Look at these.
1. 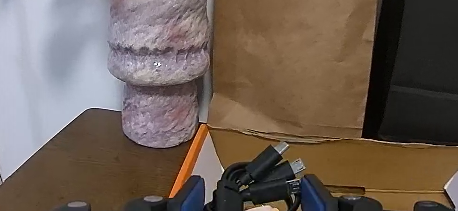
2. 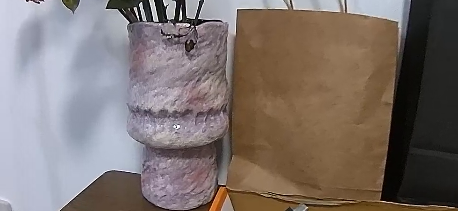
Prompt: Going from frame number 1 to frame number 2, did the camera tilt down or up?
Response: up

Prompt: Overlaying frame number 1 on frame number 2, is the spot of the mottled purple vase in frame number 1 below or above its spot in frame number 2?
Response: above

